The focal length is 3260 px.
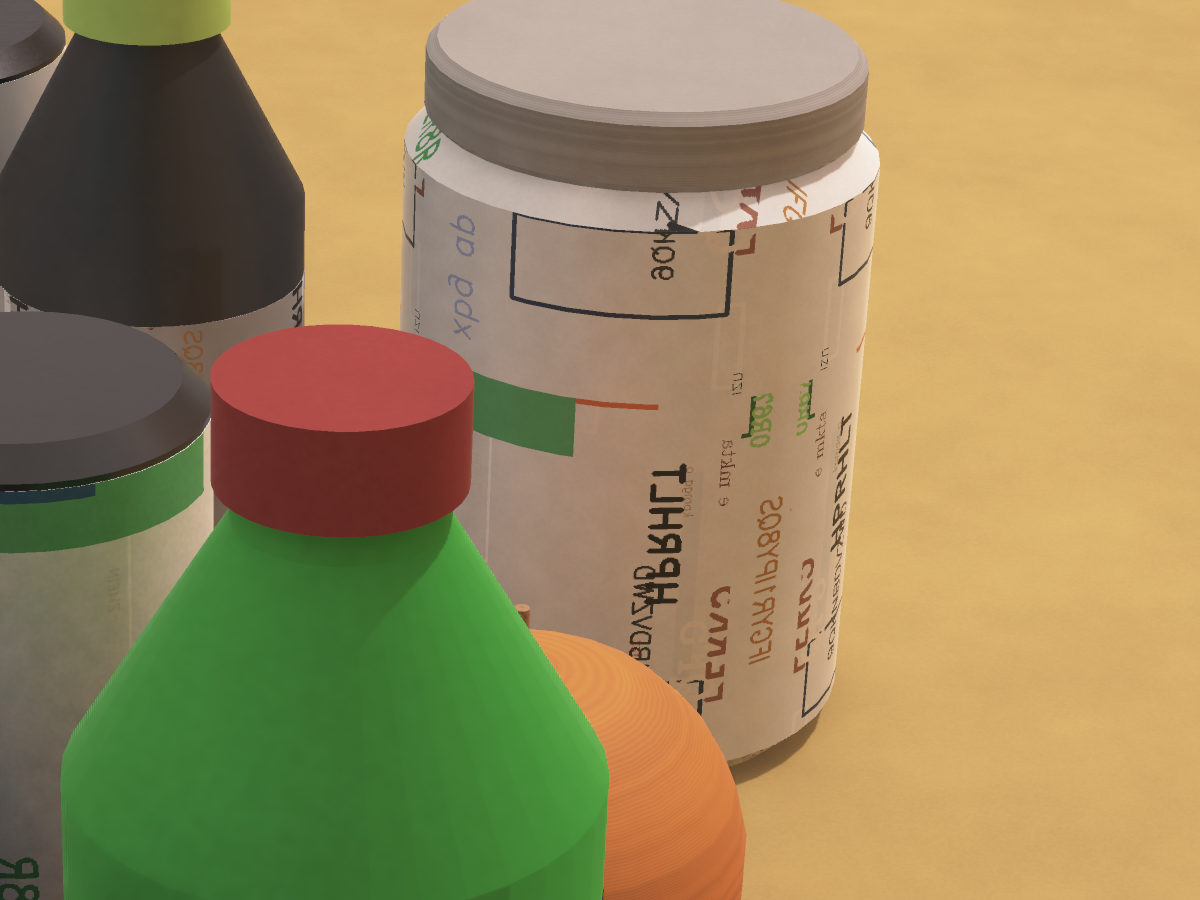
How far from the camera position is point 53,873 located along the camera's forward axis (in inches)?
17.89

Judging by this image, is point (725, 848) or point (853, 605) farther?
point (853, 605)

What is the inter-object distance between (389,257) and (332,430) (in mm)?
498

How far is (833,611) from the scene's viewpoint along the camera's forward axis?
0.629 meters

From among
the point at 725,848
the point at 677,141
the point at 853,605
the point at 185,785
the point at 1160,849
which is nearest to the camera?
the point at 185,785

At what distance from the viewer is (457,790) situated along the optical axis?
0.369 m

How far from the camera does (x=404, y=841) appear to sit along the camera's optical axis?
365mm

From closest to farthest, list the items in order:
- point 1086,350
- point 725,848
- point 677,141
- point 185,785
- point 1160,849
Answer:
point 185,785 < point 725,848 < point 677,141 < point 1160,849 < point 1086,350

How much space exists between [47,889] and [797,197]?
19.5 centimetres

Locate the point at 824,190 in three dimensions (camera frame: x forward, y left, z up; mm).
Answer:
(580, -40, 46)

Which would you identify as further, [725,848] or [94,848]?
[725,848]

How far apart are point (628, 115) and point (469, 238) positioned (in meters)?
0.039

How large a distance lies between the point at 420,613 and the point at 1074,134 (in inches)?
24.74

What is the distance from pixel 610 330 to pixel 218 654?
0.213 meters

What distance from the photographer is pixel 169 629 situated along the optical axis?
377mm

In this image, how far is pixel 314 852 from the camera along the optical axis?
36.3 cm

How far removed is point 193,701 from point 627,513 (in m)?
0.224

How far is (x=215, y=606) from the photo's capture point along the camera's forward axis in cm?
37.1

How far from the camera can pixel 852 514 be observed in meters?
0.728

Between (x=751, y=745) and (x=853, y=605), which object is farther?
(x=853, y=605)

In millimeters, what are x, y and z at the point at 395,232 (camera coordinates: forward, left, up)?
(869, 55, 58)

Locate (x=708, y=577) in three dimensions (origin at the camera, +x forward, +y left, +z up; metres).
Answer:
(0.596, -0.020, -0.023)

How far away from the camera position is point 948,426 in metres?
0.773
